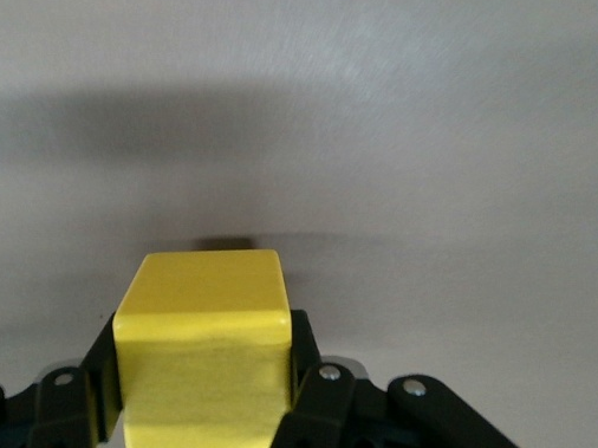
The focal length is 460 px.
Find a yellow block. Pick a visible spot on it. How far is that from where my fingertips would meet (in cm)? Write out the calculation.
Where the fingertips would meet: pixel (209, 332), depth: about 16.4 cm
Yellow block: pixel (203, 320), depth: about 12.7 cm
Forward = object depth - fingertip depth = 12.7 - 16.4 = -3.7 cm
Right of the fingertips: about 0.1 cm
Down from the fingertips: about -1.7 cm
Total distance = sqrt(forward^2 + right^2 + down^2) = sqrt((-3.7)^2 + 0.1^2 + (-1.7)^2) = 4.1 cm
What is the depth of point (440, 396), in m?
0.102
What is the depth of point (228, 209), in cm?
19.1
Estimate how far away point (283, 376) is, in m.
0.127
